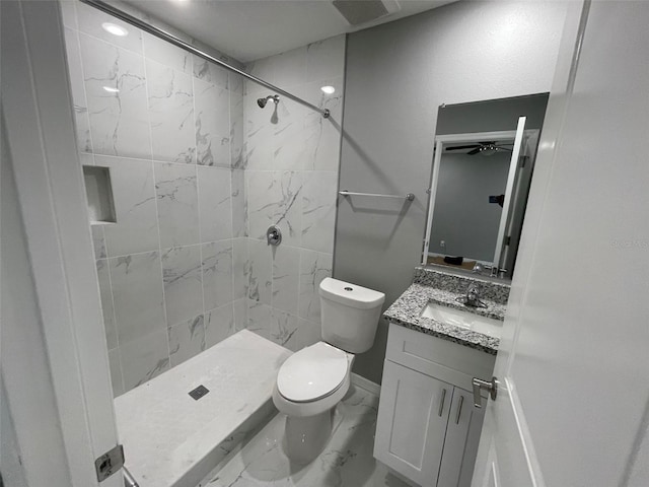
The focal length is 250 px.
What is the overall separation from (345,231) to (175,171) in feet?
4.03

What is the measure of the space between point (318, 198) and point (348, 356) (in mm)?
1066

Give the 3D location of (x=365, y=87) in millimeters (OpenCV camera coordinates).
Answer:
(251, -951, 1557)

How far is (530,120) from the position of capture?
1186 millimetres

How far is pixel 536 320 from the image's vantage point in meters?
0.49

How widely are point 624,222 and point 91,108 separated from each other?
202 cm

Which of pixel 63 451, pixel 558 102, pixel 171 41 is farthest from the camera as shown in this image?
pixel 171 41

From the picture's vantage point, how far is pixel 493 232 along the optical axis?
1338mm

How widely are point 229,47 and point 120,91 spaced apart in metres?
0.80

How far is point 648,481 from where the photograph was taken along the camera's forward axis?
230mm

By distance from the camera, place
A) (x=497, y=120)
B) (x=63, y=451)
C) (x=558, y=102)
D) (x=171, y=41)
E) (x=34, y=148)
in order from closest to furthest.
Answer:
(x=34, y=148) < (x=63, y=451) < (x=558, y=102) < (x=171, y=41) < (x=497, y=120)

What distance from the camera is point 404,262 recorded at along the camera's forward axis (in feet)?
5.21

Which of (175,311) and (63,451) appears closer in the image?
(63,451)

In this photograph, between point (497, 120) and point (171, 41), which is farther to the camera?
point (497, 120)

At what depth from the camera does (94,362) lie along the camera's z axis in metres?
0.41

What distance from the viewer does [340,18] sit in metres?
1.43

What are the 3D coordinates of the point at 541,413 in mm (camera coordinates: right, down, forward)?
(366, 287, 431)

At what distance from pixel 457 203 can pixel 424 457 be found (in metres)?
1.23

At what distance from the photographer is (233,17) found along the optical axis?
4.78 feet

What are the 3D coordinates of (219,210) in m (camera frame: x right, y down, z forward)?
(-0.84, -0.26, 2.04)

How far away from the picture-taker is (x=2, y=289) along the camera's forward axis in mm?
315

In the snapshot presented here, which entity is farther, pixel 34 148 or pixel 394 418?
pixel 394 418

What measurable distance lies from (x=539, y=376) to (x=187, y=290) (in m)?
2.05
